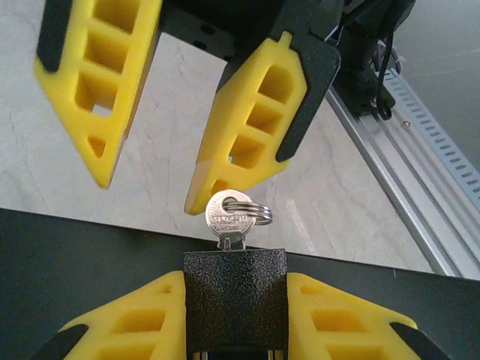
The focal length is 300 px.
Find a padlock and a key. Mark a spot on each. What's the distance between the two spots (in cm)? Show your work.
Padlock: pixel (235, 300), depth: about 8.2 cm
Key: pixel (229, 216), depth: about 9.6 cm
Offset in the image plane: about 2.2 cm
Depth offset = 9.6 - 8.2 = 1.4 cm
Distance = sqrt(offset in the image plane^2 + depth offset^2) = sqrt(2.2^2 + 1.4^2) = 2.6 cm
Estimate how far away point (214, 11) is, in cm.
11.4
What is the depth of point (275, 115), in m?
0.097
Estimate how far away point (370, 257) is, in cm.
30.7
